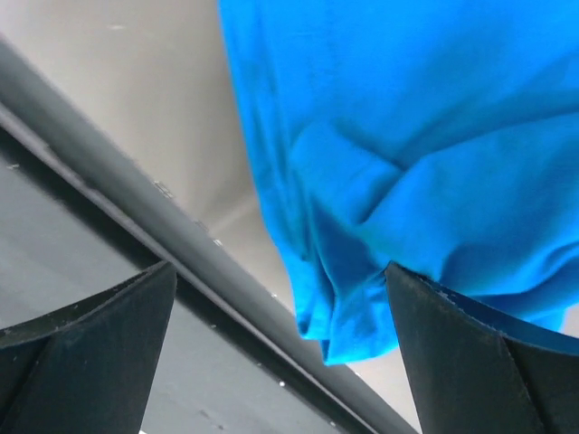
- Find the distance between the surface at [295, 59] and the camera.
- 10.3 centimetres
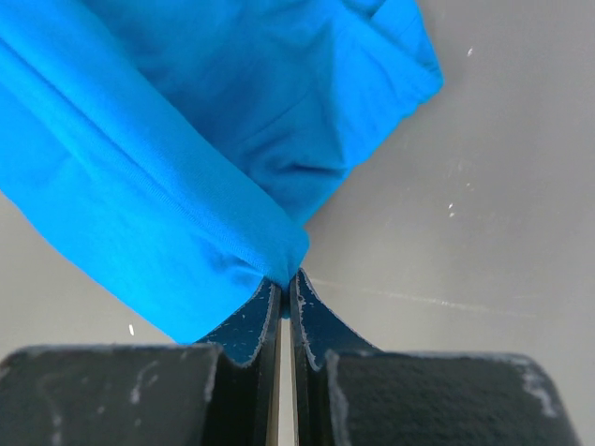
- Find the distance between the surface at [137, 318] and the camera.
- 27.6 centimetres
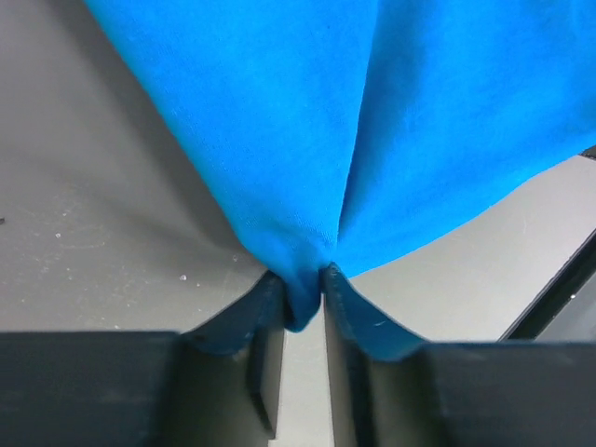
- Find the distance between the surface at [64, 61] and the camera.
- 10.2 centimetres
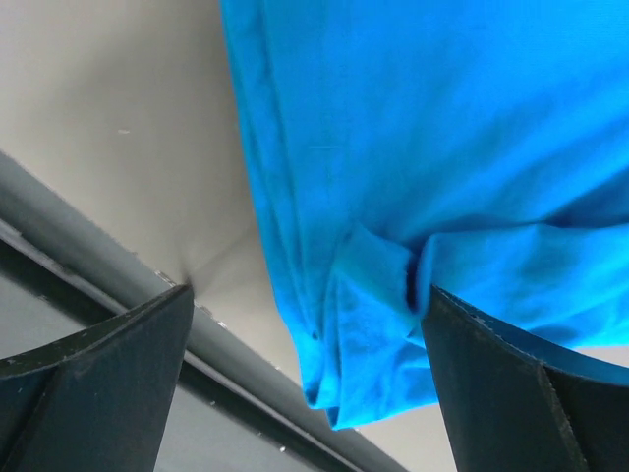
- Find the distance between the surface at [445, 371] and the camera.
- 11.9 centimetres
